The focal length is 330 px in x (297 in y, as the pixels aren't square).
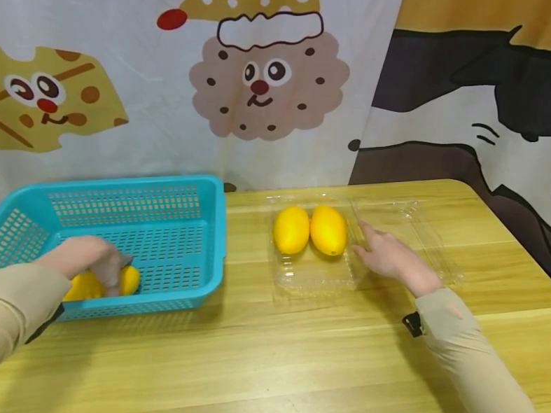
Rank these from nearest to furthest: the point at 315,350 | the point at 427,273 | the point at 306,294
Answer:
the point at 427,273 → the point at 315,350 → the point at 306,294

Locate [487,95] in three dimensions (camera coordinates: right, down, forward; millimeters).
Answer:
(407, -236, 607)

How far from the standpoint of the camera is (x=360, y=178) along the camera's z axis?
2.412 ft

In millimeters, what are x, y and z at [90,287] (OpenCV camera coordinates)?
(-254, 123, 464)

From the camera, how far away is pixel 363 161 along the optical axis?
69.3 cm

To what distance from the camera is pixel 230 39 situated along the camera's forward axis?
44.1 centimetres

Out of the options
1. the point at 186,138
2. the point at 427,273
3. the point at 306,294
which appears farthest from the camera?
the point at 186,138

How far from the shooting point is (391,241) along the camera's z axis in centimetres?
48.2

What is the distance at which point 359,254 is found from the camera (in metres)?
0.509

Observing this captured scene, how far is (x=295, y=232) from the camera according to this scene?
56.9 centimetres

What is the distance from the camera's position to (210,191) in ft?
1.872

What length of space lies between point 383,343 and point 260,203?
0.357 meters

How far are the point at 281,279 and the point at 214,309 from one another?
11.5cm

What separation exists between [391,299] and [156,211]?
444mm

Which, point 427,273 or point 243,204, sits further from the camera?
point 243,204

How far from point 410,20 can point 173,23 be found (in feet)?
1.117

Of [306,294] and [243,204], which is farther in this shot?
[243,204]

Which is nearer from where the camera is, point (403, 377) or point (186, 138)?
point (403, 377)

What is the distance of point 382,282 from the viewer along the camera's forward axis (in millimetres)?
550

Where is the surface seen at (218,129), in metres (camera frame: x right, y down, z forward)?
(-0.098, -0.148, 0.563)

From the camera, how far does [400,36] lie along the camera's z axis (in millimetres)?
484

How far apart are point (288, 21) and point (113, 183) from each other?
16.08 inches

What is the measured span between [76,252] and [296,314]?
12.38 inches
